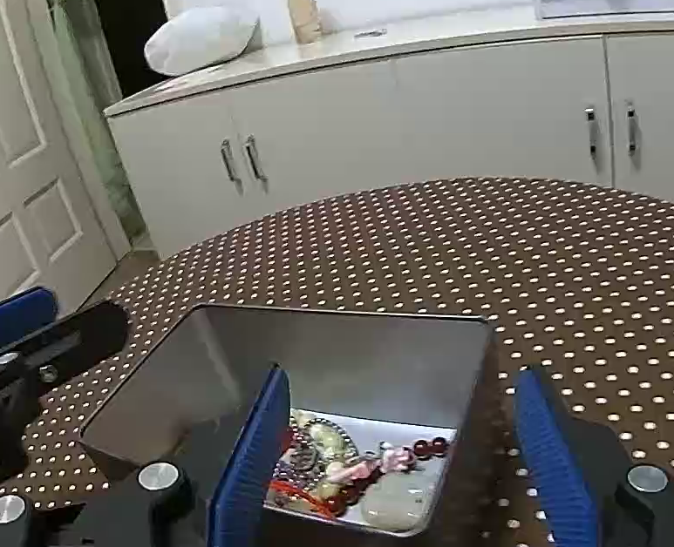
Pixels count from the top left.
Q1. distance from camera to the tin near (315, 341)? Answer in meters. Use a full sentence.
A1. From the look of it, the tin near (315, 341) is 0.231 m from the camera.

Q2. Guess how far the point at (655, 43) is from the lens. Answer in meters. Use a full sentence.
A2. The point at (655, 43) lies at roughly 0.705 m from the camera.

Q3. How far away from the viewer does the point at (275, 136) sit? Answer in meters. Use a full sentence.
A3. The distance between the lens and the point at (275, 136) is 1.092 m.

